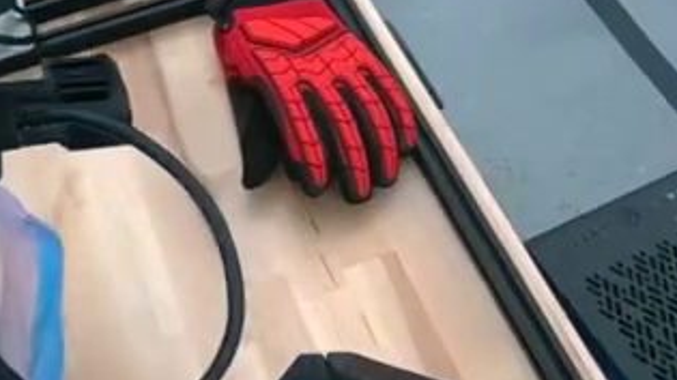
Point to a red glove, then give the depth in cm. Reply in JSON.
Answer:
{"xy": [317, 65], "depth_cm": 58.7}

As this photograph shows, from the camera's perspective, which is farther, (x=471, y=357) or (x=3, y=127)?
(x=471, y=357)

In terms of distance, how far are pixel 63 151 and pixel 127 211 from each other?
9.2 centimetres

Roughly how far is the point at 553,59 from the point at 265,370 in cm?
143.9

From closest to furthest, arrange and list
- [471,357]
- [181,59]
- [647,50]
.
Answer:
1. [471,357]
2. [181,59]
3. [647,50]

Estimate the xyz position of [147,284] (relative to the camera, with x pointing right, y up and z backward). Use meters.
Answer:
(-0.154, -0.076, -0.541)

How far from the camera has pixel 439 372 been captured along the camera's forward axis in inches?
20.12

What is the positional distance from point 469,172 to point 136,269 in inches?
11.40

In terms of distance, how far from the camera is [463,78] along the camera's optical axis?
171.4cm

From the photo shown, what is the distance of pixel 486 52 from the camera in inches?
69.49

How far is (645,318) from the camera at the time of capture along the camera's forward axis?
754 mm

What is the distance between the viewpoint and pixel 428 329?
0.529 m

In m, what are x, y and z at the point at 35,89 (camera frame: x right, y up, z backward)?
(-0.125, 0.042, -0.278)

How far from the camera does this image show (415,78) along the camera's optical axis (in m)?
0.661

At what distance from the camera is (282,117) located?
21.64 inches

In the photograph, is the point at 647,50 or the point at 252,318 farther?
the point at 647,50

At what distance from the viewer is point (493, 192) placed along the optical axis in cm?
153.5

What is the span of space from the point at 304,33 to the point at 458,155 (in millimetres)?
170
